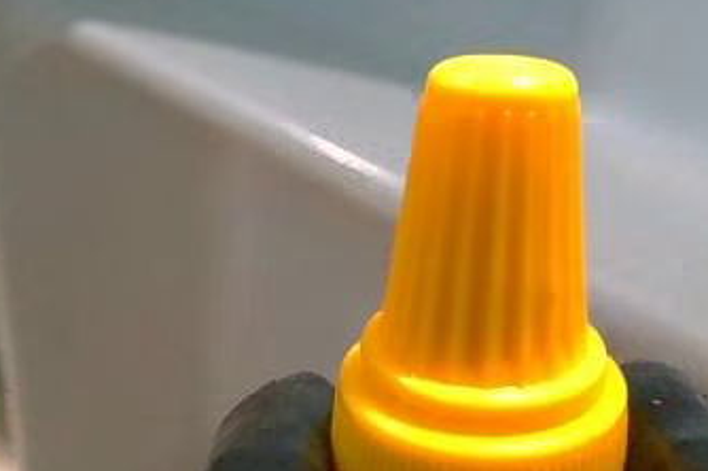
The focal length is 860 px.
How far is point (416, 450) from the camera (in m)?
0.071
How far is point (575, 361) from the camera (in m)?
0.073
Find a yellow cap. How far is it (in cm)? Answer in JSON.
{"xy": [480, 429], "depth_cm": 7.0}
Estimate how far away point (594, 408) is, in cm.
7.4
